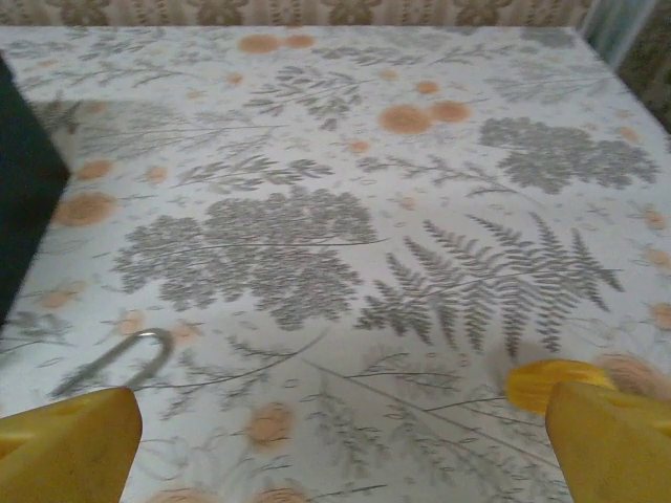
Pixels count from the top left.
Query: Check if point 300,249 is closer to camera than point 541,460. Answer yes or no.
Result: no
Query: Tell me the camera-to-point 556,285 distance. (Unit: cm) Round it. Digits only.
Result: 24
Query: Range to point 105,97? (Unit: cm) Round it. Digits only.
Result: 34
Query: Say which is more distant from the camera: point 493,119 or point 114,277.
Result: point 493,119
